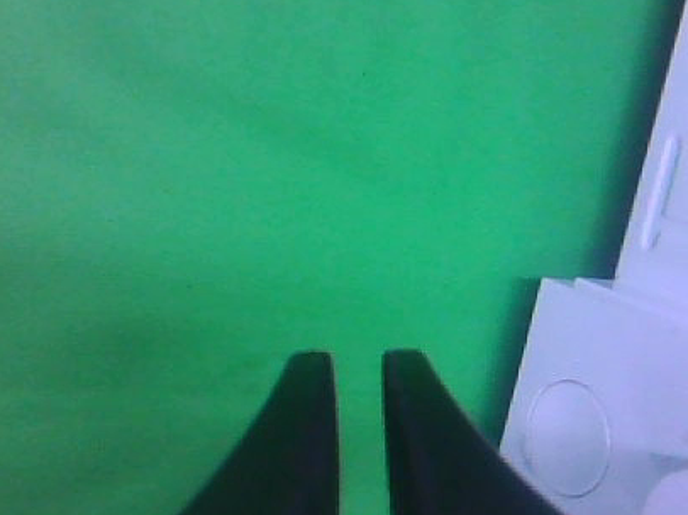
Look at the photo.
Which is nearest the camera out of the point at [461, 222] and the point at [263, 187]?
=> The point at [263, 187]
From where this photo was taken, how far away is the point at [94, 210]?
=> 0.227 metres
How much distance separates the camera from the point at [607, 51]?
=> 0.304 metres
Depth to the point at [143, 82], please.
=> 0.225 metres
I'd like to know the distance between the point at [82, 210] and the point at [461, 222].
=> 0.129 metres
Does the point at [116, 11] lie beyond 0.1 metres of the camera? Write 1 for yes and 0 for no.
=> 1
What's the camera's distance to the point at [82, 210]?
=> 0.226 metres
